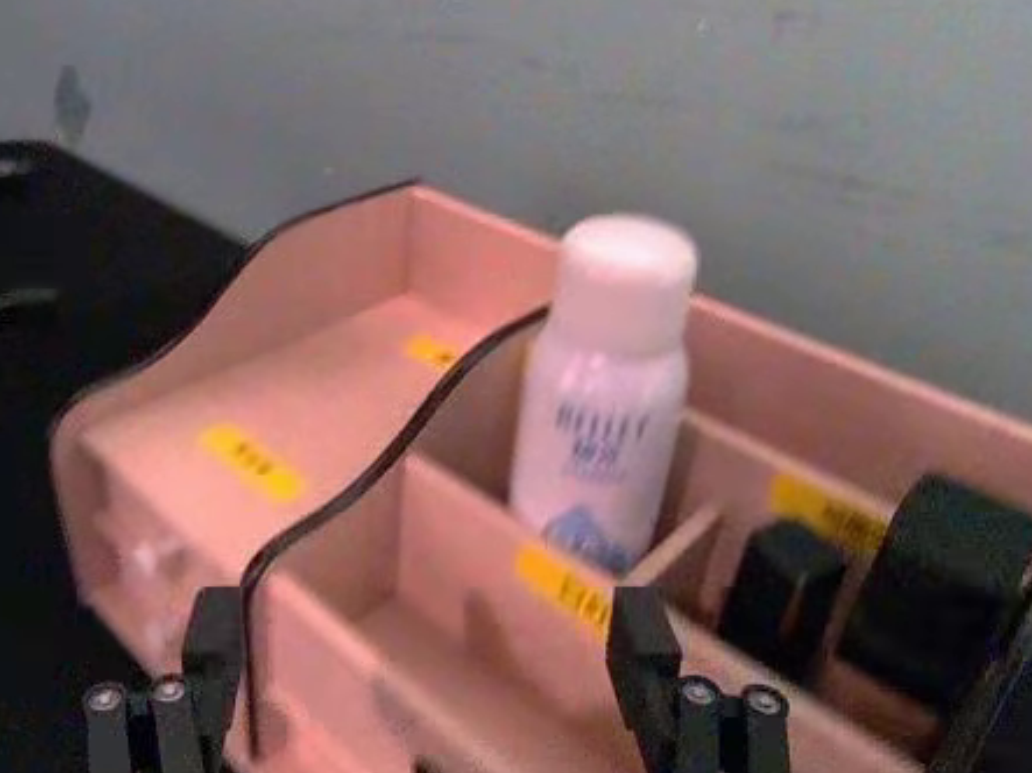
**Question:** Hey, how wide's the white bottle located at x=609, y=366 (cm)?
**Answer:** about 4.3 cm

